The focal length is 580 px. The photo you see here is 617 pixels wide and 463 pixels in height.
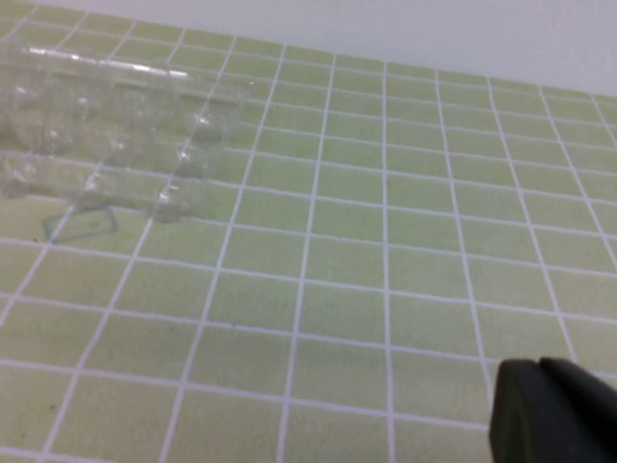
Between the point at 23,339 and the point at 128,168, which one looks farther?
the point at 128,168

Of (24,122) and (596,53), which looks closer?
(24,122)

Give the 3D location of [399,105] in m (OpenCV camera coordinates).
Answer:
(0.079, -0.118, 0.500)

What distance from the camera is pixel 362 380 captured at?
28.6 centimetres

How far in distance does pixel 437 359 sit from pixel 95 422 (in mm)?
166

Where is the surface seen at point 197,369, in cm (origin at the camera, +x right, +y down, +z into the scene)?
(-5.2, 6.0, 28.1)

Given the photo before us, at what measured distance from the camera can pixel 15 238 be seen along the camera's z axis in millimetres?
331

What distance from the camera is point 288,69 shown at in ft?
1.72

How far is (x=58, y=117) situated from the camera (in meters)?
0.42

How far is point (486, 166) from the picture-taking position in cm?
44.4

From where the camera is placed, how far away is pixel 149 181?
382 mm

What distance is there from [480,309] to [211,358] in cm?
15.2

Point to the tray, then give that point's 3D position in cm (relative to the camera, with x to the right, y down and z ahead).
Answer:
(126, 116), at (-13.3, -9.4, 43.4)

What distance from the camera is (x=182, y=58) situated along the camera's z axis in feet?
1.69

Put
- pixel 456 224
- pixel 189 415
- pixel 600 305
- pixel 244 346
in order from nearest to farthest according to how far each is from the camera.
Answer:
pixel 189 415 < pixel 244 346 < pixel 600 305 < pixel 456 224

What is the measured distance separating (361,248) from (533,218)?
130 millimetres

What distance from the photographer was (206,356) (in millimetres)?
287

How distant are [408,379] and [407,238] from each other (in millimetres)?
108
